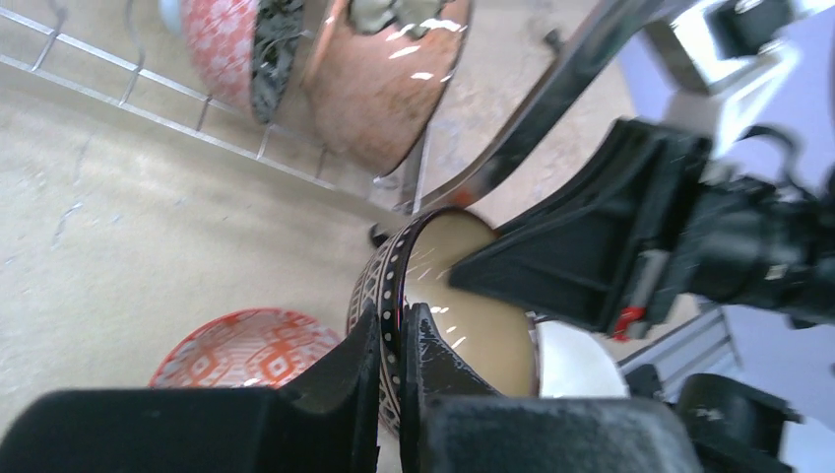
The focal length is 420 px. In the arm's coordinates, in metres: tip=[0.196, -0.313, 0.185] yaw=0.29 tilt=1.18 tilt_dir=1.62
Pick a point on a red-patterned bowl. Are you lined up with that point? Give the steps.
Red-patterned bowl: pixel (256, 347)
Where the gripper would land if it went straight down: (302, 334)
Offset right in the picture ≈ -0.020 m
Offset up in the picture ≈ -0.007 m
Picture right, in the arm's axes = (cos(yaw), sin(yaw)) = (cos(0.29), sin(0.29)) = (0.958, 0.286)
Picture up, in the arm's axes = (-sin(yaw), cos(yaw)) = (-0.286, 0.958)
Move = offset right × picture right + offset up × picture up = -0.020 × (0.958, 0.286) + (-0.007) × (-0.286, 0.958) = (-0.017, -0.012) m
Target = tip + move = (0.196, -0.313) + (-0.017, -0.012) = (0.179, -0.325) m
Distance to move = √((-0.017)² + (-0.012)²) = 0.021 m
Lined up (within 0.02 m)? 0.021 ≥ 0.02, so no
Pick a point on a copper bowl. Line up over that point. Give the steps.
Copper bowl: pixel (378, 74)
Where the gripper would land if it went straight down: (302, 334)
Offset right in the picture ≈ 0.002 m
Offset up in the picture ≈ 0.122 m
Picture right, in the arm's axes = (cos(yaw), sin(yaw)) = (cos(0.29), sin(0.29)) = (0.958, 0.286)
Picture up, in the arm's axes = (-sin(yaw), cos(yaw)) = (-0.286, 0.958)
Move = offset right × picture right + offset up × picture up = 0.002 × (0.958, 0.286) + 0.122 × (-0.286, 0.958) = (-0.033, 0.117) m
Target = tip + move = (0.196, -0.313) + (-0.033, 0.117) = (0.163, -0.196) m
Distance to move = √((-0.033)² + 0.117²) = 0.122 m
Lined up before the move (within 0.02 m)? 0.122 ≥ 0.02, so no
